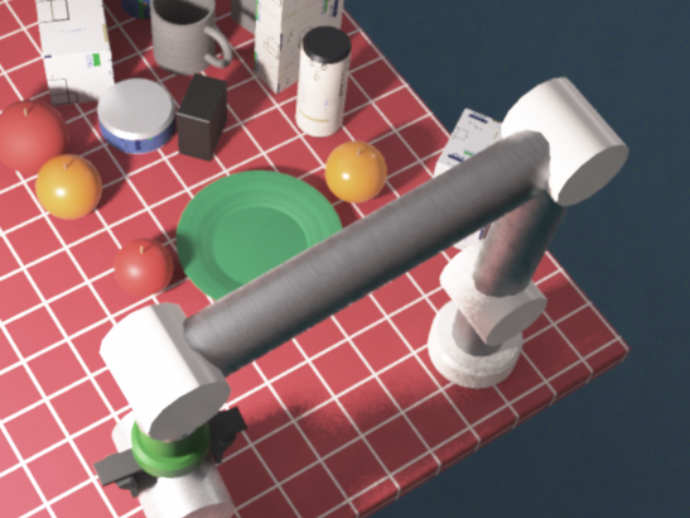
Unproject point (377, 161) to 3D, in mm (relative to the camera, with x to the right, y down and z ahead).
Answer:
(35, -105, 1379)

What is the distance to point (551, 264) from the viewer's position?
1.395 m

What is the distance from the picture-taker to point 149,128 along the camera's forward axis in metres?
1.403

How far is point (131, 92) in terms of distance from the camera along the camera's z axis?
1.427 meters

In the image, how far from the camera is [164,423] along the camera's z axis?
0.946 m

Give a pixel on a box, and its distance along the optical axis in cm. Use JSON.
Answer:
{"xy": [202, 116], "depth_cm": 137.0}

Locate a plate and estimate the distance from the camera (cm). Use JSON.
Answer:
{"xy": [249, 228], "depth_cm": 138.2}

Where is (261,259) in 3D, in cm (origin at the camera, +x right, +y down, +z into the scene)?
(-8.9, 0.1, 136.3)

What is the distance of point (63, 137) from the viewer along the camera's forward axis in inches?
53.89

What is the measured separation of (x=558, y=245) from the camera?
2.419m

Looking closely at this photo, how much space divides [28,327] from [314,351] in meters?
0.293

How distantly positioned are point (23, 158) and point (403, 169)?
0.415m

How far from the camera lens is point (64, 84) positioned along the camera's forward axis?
142.4 cm

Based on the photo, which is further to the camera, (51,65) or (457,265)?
(51,65)

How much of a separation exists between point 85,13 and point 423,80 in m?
1.270

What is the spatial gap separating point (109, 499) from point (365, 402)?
10.62 inches

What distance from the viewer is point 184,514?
1079 millimetres
